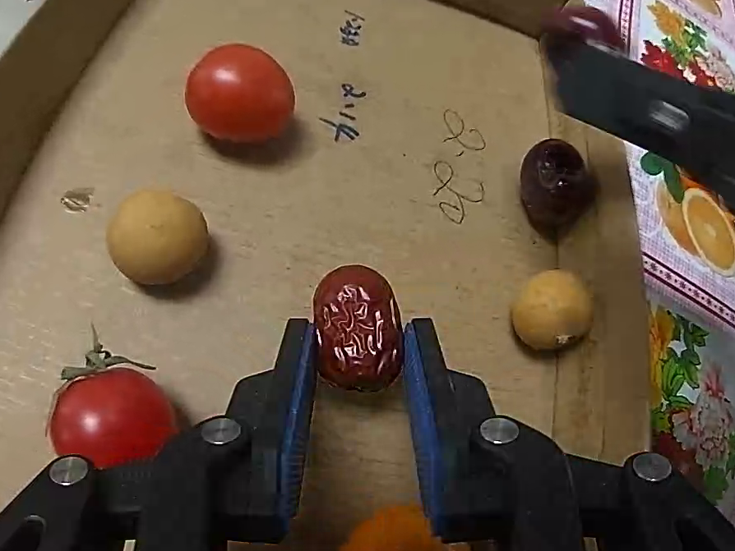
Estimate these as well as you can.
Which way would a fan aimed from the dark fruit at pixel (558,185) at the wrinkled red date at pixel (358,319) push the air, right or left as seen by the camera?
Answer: left
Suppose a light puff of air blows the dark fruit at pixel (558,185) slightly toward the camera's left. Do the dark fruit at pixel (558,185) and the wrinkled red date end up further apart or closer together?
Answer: closer together
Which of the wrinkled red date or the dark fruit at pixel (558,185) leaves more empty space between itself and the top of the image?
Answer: the wrinkled red date
